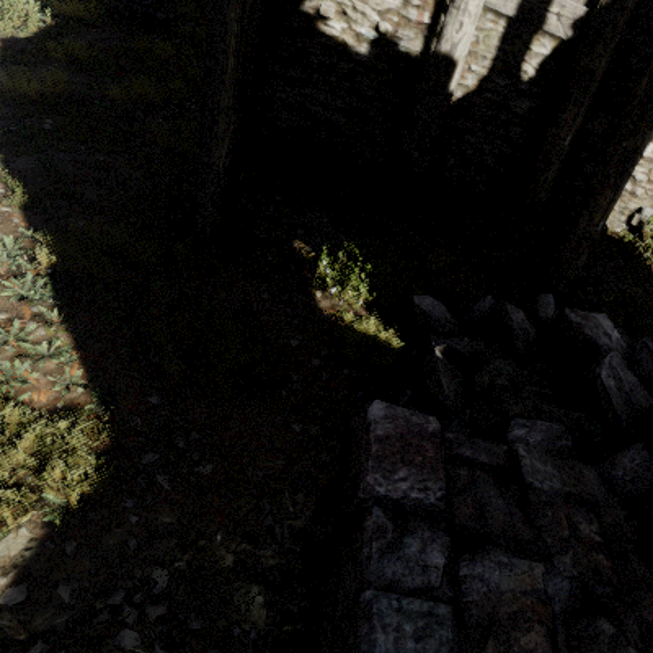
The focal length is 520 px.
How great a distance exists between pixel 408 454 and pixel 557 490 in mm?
1176

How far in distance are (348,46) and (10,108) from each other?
4.82 metres

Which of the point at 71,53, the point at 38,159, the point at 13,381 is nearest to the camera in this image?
the point at 13,381

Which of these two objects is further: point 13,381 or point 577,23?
point 577,23

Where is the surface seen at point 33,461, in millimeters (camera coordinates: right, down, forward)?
(-2002, 980, 3916)

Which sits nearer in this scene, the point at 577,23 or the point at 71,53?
the point at 577,23

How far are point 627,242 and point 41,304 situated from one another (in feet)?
28.3

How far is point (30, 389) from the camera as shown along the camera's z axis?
4.55 m

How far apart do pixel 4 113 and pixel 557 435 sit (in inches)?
325

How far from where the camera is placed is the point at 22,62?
31.8ft

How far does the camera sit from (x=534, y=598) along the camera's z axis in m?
2.67

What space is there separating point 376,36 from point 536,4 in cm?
221

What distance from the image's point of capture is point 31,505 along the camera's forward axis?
350 centimetres

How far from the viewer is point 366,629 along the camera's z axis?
224 cm

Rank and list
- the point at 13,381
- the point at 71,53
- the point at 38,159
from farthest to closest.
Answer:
the point at 71,53 → the point at 38,159 → the point at 13,381

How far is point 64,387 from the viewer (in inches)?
181

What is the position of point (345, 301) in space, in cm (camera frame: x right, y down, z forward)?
(27, -25, 617)

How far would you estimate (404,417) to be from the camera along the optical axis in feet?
11.8

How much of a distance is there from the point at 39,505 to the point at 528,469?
3.30 metres

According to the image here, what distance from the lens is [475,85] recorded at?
780cm

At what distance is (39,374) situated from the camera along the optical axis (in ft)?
15.4
